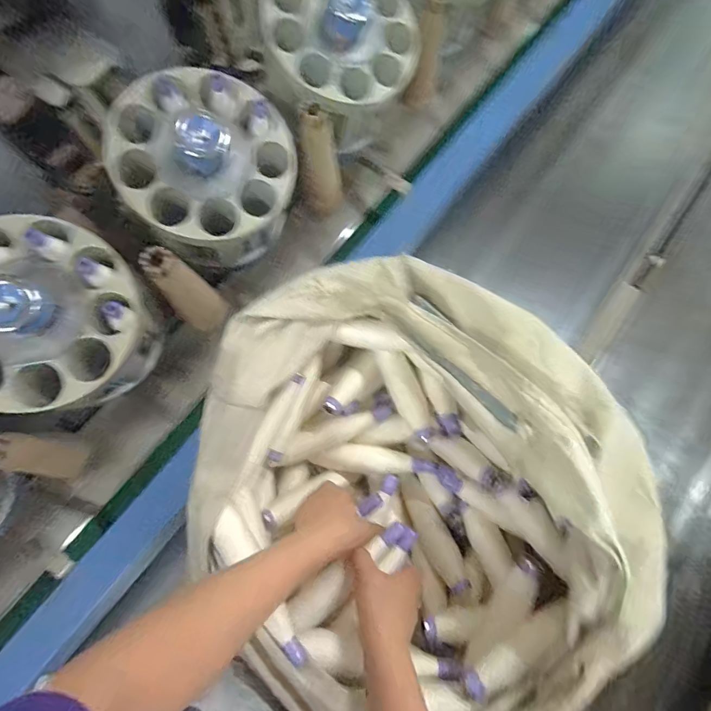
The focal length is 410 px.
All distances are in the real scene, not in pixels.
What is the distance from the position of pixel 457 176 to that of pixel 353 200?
361mm

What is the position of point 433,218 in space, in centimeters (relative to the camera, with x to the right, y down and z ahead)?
(25.1, -44.2, 131.6)

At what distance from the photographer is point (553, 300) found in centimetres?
139.9

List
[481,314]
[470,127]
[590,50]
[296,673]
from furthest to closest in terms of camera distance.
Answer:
[590,50] > [470,127] > [481,314] > [296,673]

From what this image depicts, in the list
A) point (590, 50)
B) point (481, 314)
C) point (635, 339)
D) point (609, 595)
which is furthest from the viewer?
point (590, 50)

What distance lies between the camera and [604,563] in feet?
1.130

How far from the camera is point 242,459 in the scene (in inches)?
18.33

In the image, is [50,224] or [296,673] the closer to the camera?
[296,673]

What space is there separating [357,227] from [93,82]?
2.588ft

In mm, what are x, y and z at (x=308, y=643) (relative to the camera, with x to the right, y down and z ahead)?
(-51, 311, 440)

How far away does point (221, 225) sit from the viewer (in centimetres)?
60.8

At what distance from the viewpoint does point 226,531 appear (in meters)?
0.452

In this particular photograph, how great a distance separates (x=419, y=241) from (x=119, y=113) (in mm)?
931

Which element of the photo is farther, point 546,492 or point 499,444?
point 499,444

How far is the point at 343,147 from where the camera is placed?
2.707ft

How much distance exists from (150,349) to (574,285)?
4.564 feet

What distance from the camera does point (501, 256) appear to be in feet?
4.977

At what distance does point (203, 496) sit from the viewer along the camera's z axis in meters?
0.456

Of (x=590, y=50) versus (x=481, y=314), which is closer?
(x=481, y=314)

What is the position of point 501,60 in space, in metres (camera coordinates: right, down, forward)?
(0.548, -1.109, 1.533)

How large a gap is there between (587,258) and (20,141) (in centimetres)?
163.1

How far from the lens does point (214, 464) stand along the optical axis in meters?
0.458

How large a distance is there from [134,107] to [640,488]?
817 millimetres
